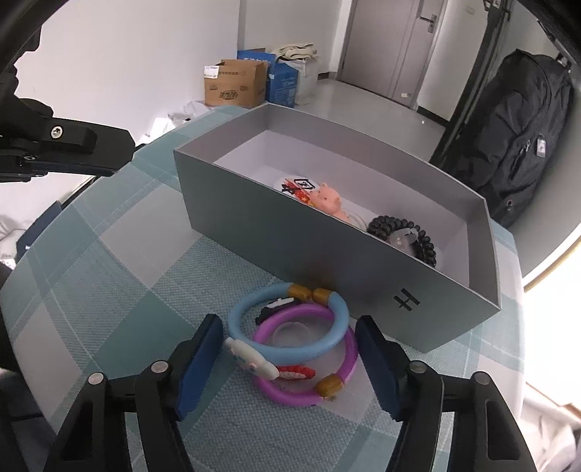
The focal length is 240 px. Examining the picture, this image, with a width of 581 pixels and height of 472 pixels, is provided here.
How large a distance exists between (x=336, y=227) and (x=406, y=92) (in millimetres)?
2457

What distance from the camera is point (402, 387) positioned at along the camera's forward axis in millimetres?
59

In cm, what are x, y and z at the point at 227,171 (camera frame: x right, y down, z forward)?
(-2.8, -2.9, 10.2)

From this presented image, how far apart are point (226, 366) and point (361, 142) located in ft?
0.537

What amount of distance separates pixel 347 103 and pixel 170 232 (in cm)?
181.4

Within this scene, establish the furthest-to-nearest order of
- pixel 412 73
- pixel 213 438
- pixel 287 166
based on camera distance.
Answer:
pixel 412 73 → pixel 287 166 → pixel 213 438

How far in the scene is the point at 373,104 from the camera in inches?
66.63

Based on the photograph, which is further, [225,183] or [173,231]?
[173,231]

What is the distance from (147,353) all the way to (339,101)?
6.118 feet

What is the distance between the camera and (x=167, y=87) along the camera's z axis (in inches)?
31.21

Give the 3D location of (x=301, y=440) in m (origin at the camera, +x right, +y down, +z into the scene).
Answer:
(0.006, 0.096, 0.082)

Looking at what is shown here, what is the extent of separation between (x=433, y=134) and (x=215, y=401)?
208.5cm

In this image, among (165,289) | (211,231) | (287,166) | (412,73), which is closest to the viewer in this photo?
(165,289)

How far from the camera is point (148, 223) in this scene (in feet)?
0.506

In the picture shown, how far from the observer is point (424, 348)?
0.112 metres

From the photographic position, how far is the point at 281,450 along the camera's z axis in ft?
0.253

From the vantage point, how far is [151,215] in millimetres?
159

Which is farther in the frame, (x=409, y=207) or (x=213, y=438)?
(x=409, y=207)

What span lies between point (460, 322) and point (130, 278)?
7.33 inches

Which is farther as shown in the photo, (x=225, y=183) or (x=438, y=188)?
(x=438, y=188)

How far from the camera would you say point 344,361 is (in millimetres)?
99

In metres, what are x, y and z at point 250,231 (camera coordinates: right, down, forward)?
(-0.021, -0.002, 0.123)

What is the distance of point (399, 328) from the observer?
0.112 metres
